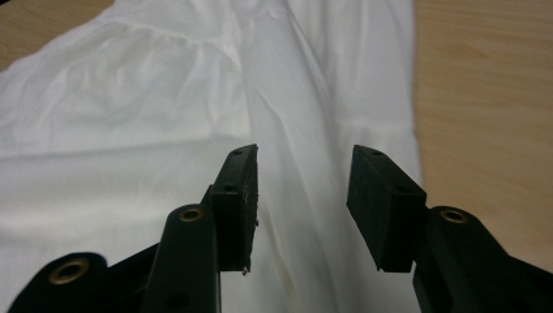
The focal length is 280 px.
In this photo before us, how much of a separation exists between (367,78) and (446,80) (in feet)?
0.218

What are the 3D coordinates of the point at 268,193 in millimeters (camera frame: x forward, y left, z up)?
(192, 5, -25)

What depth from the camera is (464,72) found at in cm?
24.7

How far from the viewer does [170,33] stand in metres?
0.348

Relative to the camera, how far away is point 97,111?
0.266 m

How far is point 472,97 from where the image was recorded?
0.228m

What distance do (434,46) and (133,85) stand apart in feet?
0.987

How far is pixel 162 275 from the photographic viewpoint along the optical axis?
0.050 m

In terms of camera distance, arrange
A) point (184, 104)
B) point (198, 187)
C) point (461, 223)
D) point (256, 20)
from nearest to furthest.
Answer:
point (461, 223) < point (198, 187) < point (184, 104) < point (256, 20)

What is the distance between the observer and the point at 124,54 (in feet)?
1.066

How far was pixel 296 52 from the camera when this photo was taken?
296 mm

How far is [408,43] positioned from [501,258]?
10.91 inches

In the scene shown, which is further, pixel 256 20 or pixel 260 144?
pixel 256 20

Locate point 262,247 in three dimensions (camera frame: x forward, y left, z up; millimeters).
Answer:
(175, 8, -56)

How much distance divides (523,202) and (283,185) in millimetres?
146

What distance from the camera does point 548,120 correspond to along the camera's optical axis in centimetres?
20.5

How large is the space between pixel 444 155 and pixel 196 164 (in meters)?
0.178

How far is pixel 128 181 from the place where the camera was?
8.18 inches

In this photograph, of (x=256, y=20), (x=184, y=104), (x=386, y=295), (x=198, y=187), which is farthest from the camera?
(x=256, y=20)

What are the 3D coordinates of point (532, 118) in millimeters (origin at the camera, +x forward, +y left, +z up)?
(207, -189, 28)

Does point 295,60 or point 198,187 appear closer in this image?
point 198,187

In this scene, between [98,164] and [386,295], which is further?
[98,164]

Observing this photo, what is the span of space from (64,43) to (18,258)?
29.8 cm
